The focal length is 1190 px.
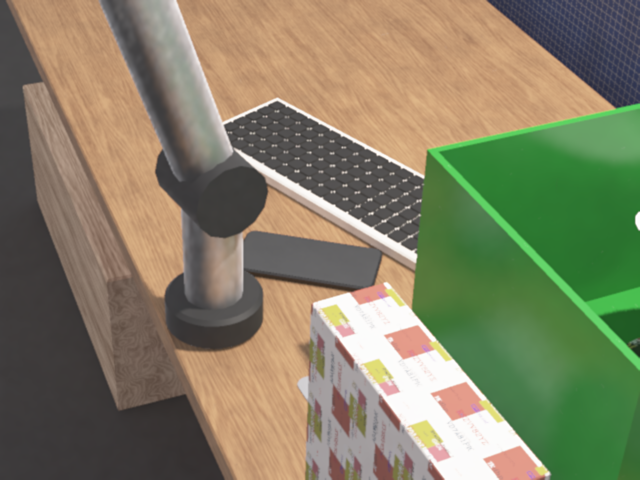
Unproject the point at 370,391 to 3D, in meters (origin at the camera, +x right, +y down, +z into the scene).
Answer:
(0.028, 0.085, 0.668)

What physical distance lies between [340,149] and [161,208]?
0.223 meters

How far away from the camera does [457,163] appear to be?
101.1cm

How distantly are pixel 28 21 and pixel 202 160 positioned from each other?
76.5cm

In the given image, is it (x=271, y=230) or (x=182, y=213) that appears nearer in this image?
(x=182, y=213)

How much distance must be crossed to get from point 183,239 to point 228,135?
1.105 ft

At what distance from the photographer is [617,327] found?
1157 millimetres

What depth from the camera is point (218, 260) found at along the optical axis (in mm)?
1079

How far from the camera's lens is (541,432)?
0.921m

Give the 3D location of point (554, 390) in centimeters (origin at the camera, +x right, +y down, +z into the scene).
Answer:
(17.4, 11.2, 88.9)

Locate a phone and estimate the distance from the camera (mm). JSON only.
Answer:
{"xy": [310, 261], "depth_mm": 1221}

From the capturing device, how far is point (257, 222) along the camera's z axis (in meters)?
1.288

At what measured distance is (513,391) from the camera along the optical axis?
0.949 m

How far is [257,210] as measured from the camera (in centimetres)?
105.6

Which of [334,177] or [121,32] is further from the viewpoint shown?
[334,177]

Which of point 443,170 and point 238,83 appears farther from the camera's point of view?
point 238,83

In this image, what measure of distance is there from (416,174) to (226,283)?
0.334 metres

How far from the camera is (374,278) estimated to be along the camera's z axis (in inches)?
47.33
